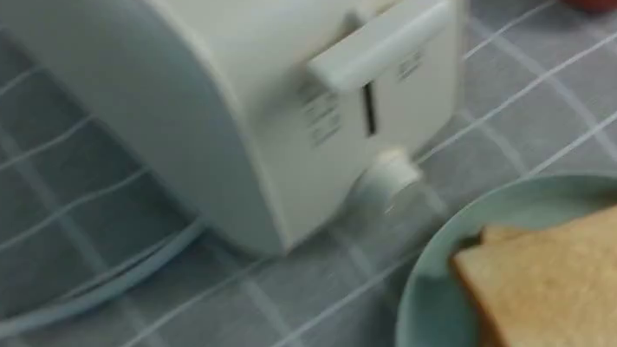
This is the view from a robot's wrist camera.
From this vantage point, how far off is the spot at 120,180? Answer in a sentence. -> The image puts the spot at 120,180 at a depth of 369 millimetres.
At what distance from the camera does the spot at 194,267 appear? Answer in a sentence. -> Looking through the camera, the spot at 194,267 is about 357 millimetres away.
What's the depth of the spot at 396,309 in this frame? Answer in a sentence. -> Relative to the camera, the spot at 396,309 sits at a depth of 341 millimetres.
How long would a straight line from the spot at 194,267 to the spot at 28,257 be? Answer in a sentence. -> Taking depth into account, the spot at 194,267 and the spot at 28,257 are 70 millimetres apart.
Which lies at a shorter distance from the camera: the spot at 88,268 or the spot at 164,57? Answer in a sentence. -> Comparing the spot at 88,268 with the spot at 164,57, the nearer to the camera is the spot at 164,57.
Between the spot at 120,180 and the spot at 88,268, what's the distance? Answer in a sentence. -> As the crow flies, the spot at 120,180 to the spot at 88,268 is 43 millimetres.
Based on this photo, what's the distance between the spot at 164,57 and the spot at 396,309? Answer in a sentence. -> Measured point to point, the spot at 164,57 and the spot at 396,309 are 160 millimetres apart.
